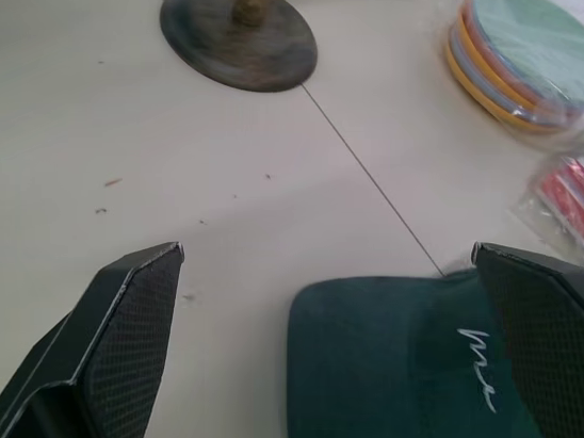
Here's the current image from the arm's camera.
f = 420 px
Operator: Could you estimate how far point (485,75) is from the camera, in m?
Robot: 0.471
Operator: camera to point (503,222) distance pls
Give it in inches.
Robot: 17.1
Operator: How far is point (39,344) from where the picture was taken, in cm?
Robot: 6.1
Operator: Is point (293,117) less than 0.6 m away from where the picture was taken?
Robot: yes
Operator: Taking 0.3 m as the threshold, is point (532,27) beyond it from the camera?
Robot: yes
